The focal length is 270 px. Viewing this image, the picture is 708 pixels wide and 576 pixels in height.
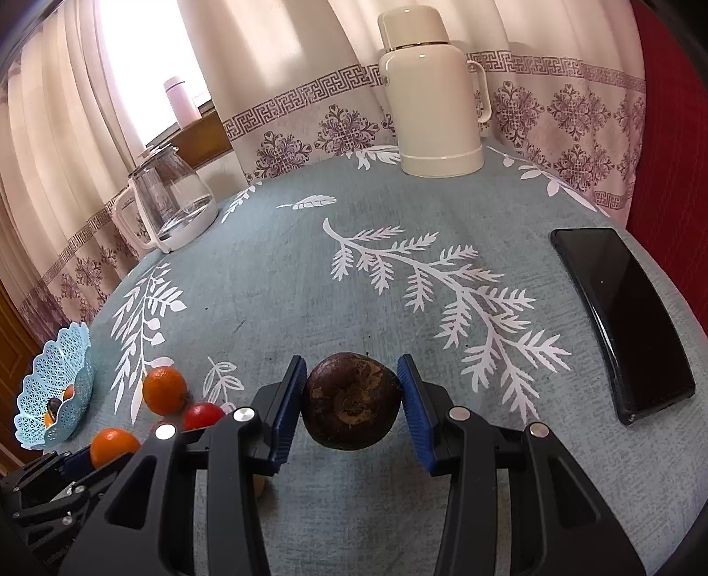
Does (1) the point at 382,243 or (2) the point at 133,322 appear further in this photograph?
(2) the point at 133,322

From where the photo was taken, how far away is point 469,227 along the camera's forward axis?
0.229 m

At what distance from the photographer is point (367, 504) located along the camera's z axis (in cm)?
9.8

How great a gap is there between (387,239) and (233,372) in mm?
174

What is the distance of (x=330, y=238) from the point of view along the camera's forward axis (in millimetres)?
277

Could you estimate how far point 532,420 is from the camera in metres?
0.103

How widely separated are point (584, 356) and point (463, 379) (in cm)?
7.8

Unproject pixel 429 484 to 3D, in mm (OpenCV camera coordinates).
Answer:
(35, 89, 98)

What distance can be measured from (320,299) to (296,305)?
0.021 metres

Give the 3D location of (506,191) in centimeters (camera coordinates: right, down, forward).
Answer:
(16.9, -10.8, 25.7)

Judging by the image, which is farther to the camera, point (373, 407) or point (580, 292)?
point (580, 292)

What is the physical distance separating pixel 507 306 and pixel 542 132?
0.654 metres

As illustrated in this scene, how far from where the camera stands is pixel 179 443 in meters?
0.060

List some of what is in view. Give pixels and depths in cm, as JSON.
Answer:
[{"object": "dark fruit", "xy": [349, 401], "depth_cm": 9.7}]

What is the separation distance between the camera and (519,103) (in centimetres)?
39.2

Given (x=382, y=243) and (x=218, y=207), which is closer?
(x=382, y=243)

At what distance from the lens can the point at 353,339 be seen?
0.177 m

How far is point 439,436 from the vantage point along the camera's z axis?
7.1 cm
